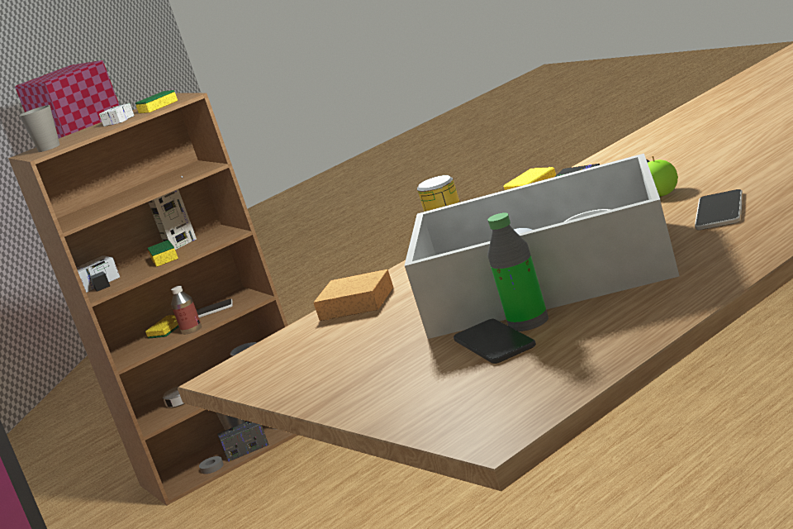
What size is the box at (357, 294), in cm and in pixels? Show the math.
Actual size ~ 13.7 cm
Endpoints: (314, 303), (392, 287)
Size in the image = sqrt((392 - 314)**2 + (303 - 287)**2) = 80 px
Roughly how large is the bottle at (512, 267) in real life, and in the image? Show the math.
Actual size ~ 17.2 cm
Endpoints: (497, 214), (530, 329)
Size in the image = sqrt((530 - 497)**2 + (329 - 214)**2) = 120 px
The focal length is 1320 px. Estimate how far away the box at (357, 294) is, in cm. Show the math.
Distance from the camera = focal length * actual size / size in the image = 1320 * 13.7 / 80 = 226.1 cm
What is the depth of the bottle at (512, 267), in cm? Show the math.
Distance from the camera = focal length * actual size / size in the image = 1320 * 17.2 / 120 = 189.2 cm
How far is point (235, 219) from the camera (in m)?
3.984
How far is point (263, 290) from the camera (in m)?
4.037
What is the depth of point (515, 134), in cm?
692.3
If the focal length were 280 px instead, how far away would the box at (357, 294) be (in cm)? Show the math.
Distance from the camera = focal length * actual size / size in the image = 280 * 13.7 / 80 = 48.0 cm
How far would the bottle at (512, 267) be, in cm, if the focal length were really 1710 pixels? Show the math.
Distance from the camera = focal length * actual size / size in the image = 1710 * 17.2 / 120 = 245.1 cm
